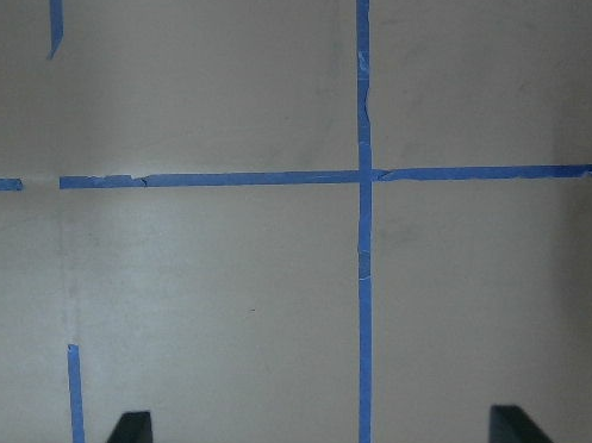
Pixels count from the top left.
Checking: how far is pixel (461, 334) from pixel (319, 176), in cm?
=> roughly 17.5 centimetres
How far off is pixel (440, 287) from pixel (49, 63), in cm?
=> roughly 36.4 centimetres
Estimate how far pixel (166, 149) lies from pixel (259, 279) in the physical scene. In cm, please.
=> roughly 13.0 centimetres
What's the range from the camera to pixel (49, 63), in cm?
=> roughly 43.5 centimetres
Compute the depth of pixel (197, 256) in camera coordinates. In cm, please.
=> roughly 45.3 centimetres
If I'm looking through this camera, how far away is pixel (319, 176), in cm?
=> roughly 44.8 centimetres
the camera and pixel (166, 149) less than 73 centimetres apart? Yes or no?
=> yes
